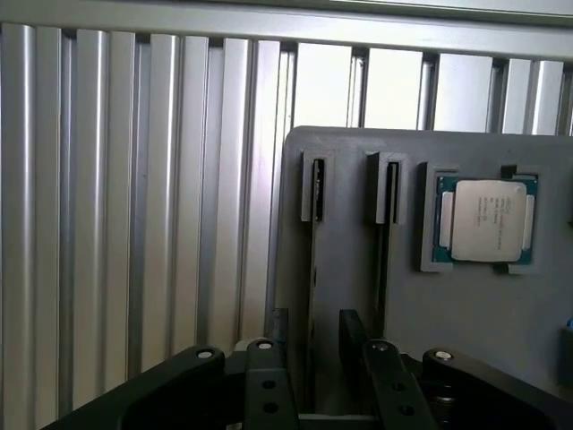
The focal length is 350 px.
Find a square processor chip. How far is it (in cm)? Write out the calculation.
Pixel: (484, 217)
Edges: (436, 218), (532, 221)
Apparent size = sqrt((532 - 436)^2 + (221 - 218)^2) = 96 px
Real size ≈ 5.1 cm
Distance from the camera = focal length * real size / apparent size = 350 * 5.1 / 96 = 18.6 cm
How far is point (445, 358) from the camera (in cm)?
10.2
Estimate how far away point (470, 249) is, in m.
0.18
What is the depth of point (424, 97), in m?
0.20
